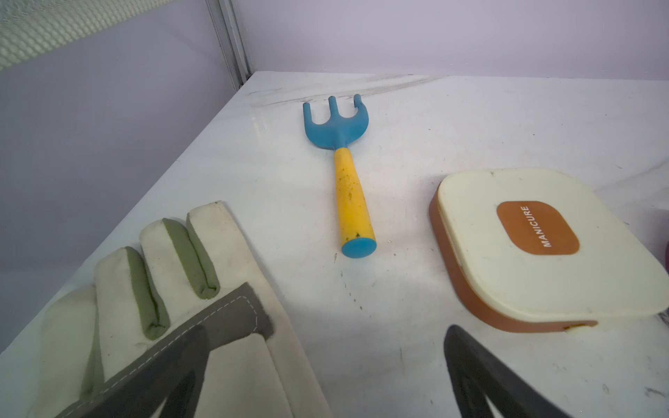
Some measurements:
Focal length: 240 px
Q1. Would the gripper have to move left or right to meet the work glove at <153, 289>?
a. left
b. right
A1. a

Q2. remaining gripper advance to the work glove at <153, 289>?
a. 5.7 cm
b. 10.1 cm
c. 1.9 cm
d. 3.3 cm
A2. a

